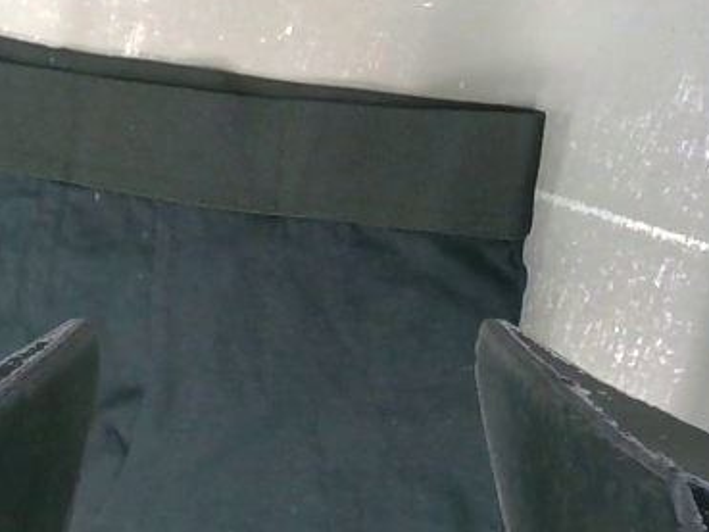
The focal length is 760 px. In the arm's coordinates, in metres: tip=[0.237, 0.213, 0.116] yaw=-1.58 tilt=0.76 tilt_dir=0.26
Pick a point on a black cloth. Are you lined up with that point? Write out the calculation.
Black cloth: pixel (287, 486)
Where the gripper would land if lowered vertically: (363, 252)
Offset right in the picture ≈ -0.028 m
Offset up in the picture ≈ -0.089 m
Picture right, in the arm's axes = (cos(yaw), sin(yaw)) = (cos(-1.58), sin(-1.58)) = (-0.009, -1.000)
Picture up, in the arm's axes = (-sin(yaw), cos(yaw)) = (1.000, -0.009)
Move = offset right × picture right + offset up × picture up = -0.028 × (-0.009, -1.000) + (-0.089) × (1.000, -0.009) = (-0.089, 0.029) m
New position = tip + move = (0.237, 0.213) + (-0.089, 0.029) = (0.148, 0.242) m
Distance to move = √((-0.089)² + 0.029²) = 0.094 m
Lined up (within 0.02 m)? 0.094 ≥ 0.02, so no
